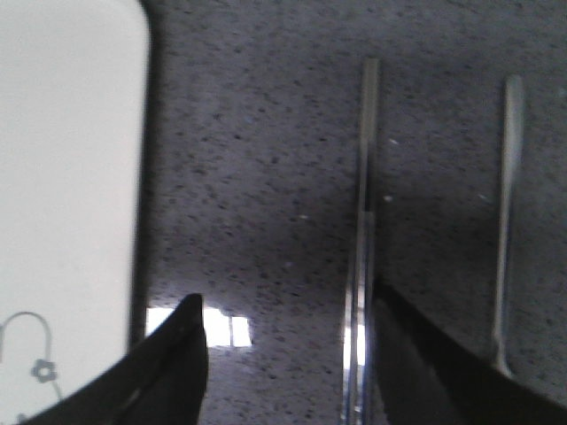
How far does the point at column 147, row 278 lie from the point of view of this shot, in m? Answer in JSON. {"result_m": 0.207}
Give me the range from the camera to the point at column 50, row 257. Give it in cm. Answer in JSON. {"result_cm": 20.5}
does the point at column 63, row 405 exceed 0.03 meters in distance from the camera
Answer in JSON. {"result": true}
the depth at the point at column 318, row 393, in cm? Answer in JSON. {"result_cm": 20.7}
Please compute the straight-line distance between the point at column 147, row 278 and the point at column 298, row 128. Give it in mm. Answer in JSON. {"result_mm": 101}
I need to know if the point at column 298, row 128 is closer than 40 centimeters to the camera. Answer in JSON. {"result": true}
